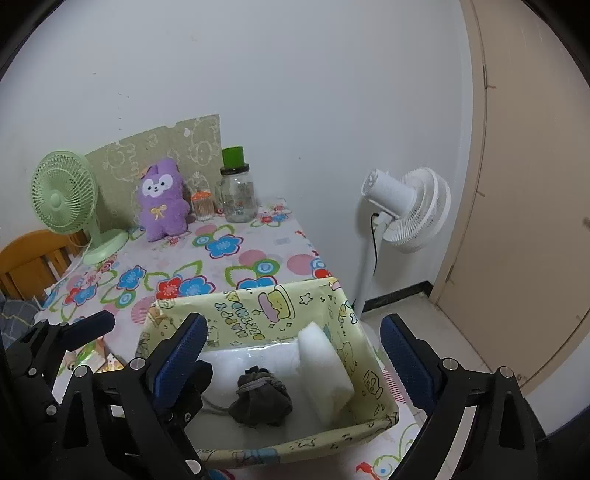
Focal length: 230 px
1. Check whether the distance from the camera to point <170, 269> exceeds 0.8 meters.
no
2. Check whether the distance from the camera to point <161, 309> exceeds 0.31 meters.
no
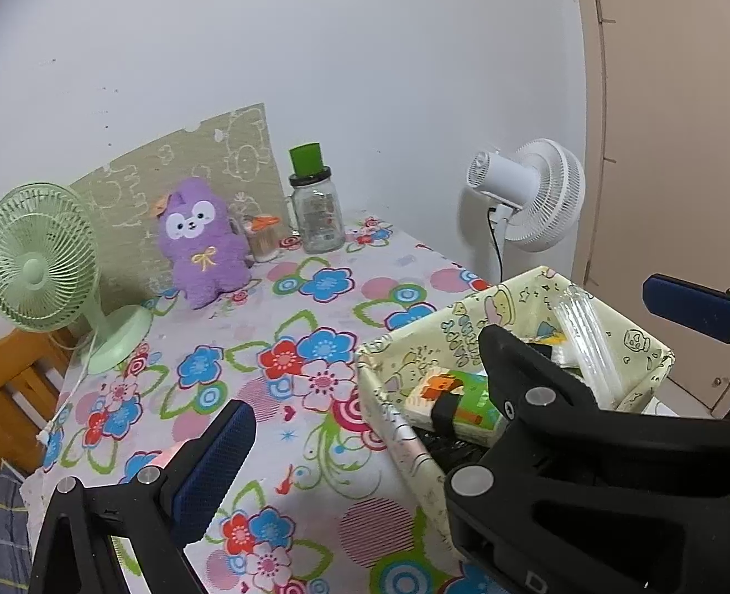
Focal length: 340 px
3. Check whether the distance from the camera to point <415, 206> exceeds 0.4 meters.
yes
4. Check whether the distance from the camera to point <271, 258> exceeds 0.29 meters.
yes
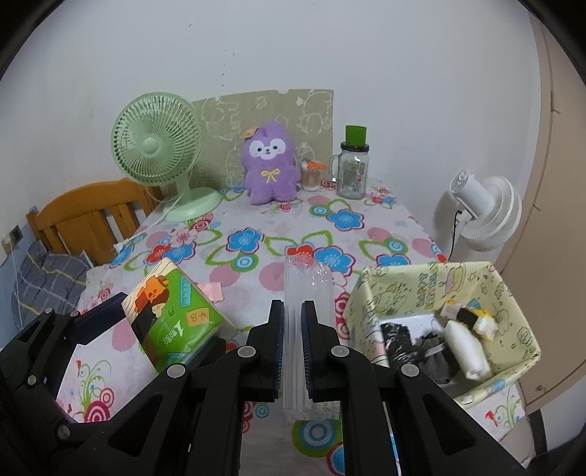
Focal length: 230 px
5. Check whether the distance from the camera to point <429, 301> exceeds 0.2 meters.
yes
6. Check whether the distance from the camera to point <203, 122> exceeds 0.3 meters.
yes
